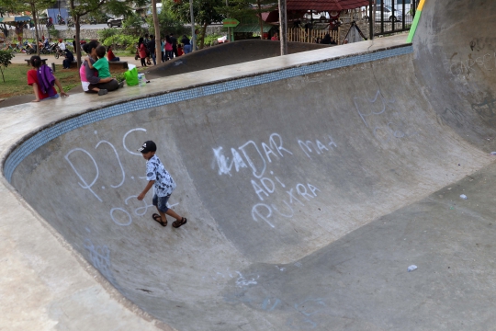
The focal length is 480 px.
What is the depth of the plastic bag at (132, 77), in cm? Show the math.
Opposite edges: (134, 67), (134, 86)
Physical size ≈ 35.4 cm
Size in pixels = 86 - 67 = 19 px
Depth = focal length * physical size / size in pixels = 480 * 35.4 / 19 = 894.3 cm
